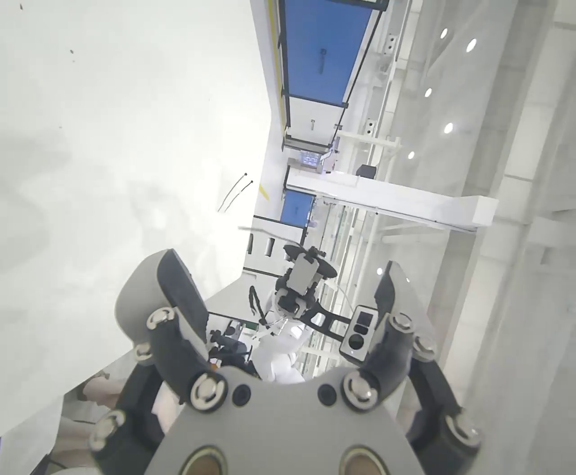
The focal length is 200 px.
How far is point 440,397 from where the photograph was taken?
6.5 centimetres

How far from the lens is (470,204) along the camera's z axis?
2358 millimetres

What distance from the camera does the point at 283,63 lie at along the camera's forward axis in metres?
1.801

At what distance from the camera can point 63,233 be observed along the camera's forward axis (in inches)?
6.29

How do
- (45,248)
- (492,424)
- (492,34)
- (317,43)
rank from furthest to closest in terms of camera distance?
1. (492,34)
2. (492,424)
3. (317,43)
4. (45,248)

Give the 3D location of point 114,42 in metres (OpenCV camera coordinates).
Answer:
(-0.132, -0.157, 0.161)

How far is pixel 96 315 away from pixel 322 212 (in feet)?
14.596

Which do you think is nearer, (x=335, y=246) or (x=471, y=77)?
(x=471, y=77)

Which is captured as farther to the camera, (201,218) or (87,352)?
(201,218)

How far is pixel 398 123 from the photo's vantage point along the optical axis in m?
4.038

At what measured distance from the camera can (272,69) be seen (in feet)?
6.333

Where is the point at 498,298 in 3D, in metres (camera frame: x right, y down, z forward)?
(2.530, 0.689, 2.314)

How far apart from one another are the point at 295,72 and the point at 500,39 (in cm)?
299.5

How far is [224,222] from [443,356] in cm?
333.5

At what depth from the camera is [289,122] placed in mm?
2699

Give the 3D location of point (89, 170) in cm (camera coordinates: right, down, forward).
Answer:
(-15.8, -5.7, 16.7)

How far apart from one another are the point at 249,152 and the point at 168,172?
381 mm

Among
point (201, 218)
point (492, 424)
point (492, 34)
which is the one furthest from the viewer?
point (492, 34)

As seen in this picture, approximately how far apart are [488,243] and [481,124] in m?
1.627

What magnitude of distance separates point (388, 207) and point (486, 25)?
280.0 cm

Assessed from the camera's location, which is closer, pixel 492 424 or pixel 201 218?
pixel 201 218

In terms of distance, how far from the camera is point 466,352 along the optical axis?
2408 millimetres

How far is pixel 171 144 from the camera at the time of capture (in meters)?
0.261
